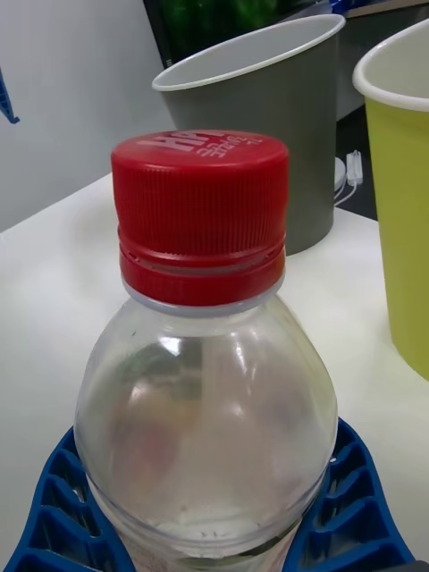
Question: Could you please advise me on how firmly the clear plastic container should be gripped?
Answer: Grip it gently but securely, since thin plastic can dent if squeezed too hard.

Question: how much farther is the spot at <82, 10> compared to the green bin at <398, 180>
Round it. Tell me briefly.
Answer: I'd say 4 feet.

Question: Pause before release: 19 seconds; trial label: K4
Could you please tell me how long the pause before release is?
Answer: 19 seconds

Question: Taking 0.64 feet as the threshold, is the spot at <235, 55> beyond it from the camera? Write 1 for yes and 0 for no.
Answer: 1

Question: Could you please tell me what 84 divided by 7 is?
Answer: It is 12.

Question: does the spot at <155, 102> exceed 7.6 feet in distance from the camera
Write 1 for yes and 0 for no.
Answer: 0

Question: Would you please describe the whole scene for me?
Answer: A clear plastic bottle with a red cap is in the foreground, with blue gripper fingers around it. Behind it, a dark gray container and a yellow-green container stand on a white surface. A plain light wall and some darker items fill the background.

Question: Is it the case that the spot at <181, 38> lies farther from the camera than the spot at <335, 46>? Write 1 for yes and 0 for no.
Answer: 1

